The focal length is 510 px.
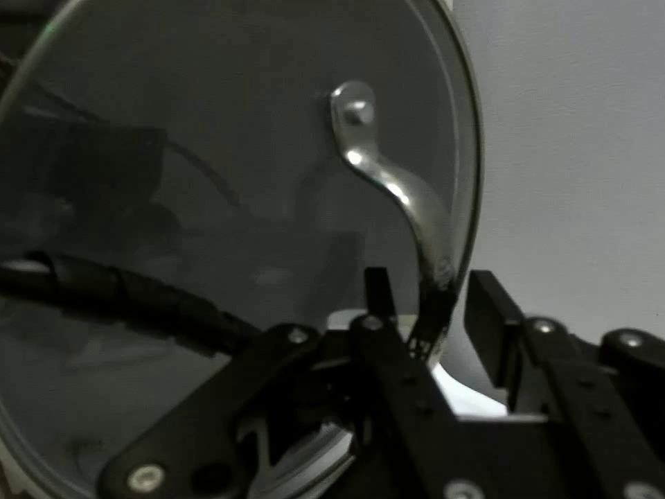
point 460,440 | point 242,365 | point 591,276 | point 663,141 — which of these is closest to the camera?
point 460,440

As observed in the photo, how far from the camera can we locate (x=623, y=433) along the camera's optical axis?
0.275 feet

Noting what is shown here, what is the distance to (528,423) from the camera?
9.6 cm

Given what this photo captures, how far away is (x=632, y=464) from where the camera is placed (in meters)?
0.077

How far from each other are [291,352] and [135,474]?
4.4cm

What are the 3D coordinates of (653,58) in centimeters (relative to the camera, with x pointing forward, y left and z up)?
(28.5, -18.0, 10.7)

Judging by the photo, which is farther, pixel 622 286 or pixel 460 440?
pixel 622 286

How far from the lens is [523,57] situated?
331 millimetres

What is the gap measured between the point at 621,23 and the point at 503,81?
0.246 feet

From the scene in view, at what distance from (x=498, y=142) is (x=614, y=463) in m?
0.316

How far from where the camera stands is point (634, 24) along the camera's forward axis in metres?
0.285

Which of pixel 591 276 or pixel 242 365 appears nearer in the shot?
pixel 242 365

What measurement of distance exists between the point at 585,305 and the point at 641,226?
70mm

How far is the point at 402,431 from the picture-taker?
83 millimetres

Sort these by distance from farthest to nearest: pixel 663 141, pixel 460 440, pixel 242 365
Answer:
pixel 663 141 > pixel 242 365 > pixel 460 440

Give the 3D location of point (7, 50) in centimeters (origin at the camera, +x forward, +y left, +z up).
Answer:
(17.1, 10.9, 6.7)

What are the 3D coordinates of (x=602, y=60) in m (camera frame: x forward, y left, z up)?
(0.302, -0.160, 0.112)

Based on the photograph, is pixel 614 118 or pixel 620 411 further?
pixel 614 118

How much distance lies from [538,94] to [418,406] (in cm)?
30.1

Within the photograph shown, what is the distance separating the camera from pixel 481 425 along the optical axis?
3.76 inches

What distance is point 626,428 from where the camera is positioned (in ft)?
0.279

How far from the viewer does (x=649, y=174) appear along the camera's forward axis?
0.309 metres

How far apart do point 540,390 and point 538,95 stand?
0.279m
